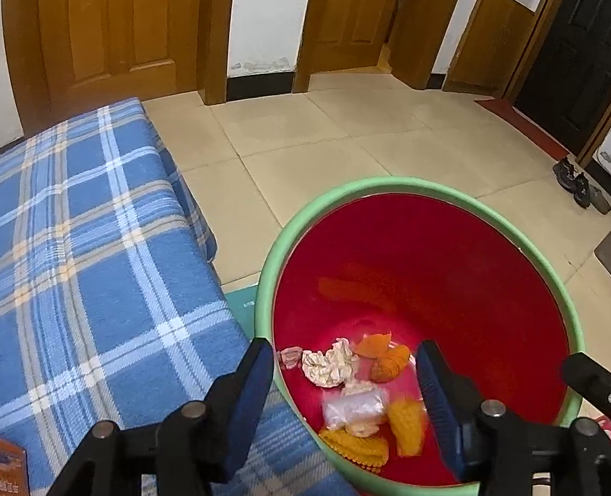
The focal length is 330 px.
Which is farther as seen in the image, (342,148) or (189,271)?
(342,148)

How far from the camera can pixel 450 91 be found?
2.058 meters

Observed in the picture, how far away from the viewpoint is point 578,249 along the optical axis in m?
1.104

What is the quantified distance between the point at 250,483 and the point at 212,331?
7.2 centimetres

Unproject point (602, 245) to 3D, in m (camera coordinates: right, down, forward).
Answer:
(1.472, -0.033, 1.148)

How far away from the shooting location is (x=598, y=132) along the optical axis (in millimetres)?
1546

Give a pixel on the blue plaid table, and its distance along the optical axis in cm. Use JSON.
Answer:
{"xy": [69, 250], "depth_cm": 16.5}

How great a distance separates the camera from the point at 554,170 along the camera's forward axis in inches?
60.40

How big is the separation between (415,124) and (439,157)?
11.44 inches

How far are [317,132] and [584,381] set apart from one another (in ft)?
4.470

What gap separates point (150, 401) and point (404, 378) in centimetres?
35.5

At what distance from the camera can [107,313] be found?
14.6cm

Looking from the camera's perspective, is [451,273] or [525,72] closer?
[451,273]

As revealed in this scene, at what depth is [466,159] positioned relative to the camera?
4.590 feet

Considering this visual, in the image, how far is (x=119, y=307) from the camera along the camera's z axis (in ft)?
0.488

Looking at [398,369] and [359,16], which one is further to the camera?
[359,16]

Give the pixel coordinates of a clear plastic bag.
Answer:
(355, 406)

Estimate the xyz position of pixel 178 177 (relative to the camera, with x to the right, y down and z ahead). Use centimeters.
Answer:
(-16.1, -8.9, 38.7)

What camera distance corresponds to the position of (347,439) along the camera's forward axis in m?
0.310
